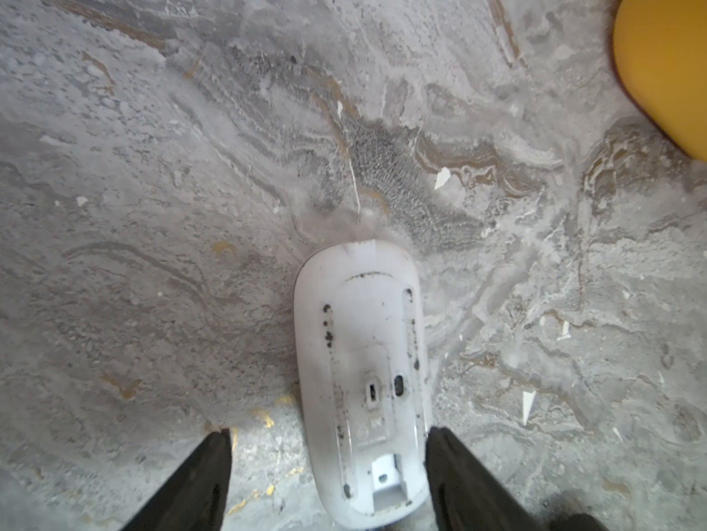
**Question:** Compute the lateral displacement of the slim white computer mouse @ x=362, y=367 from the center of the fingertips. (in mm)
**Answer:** right: 12 mm

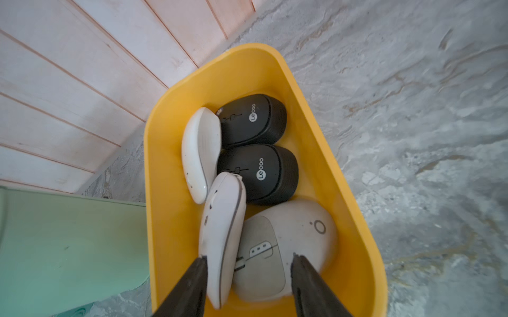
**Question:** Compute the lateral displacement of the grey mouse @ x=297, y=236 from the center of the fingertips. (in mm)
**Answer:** right: 36 mm

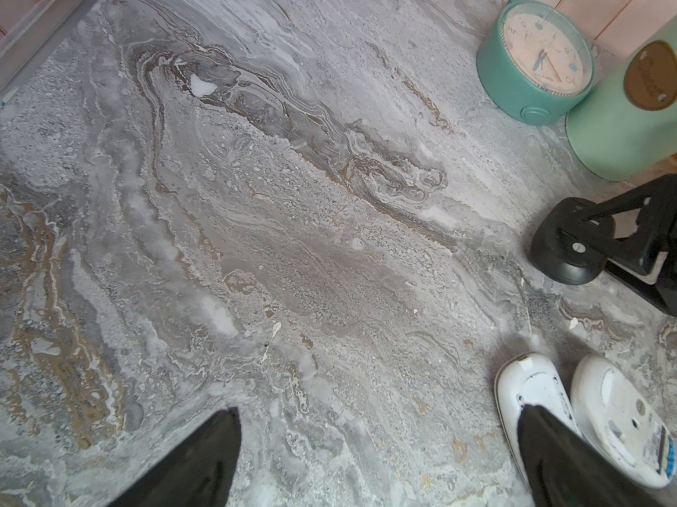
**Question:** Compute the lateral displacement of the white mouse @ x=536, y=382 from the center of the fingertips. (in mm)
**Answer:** right: 118 mm

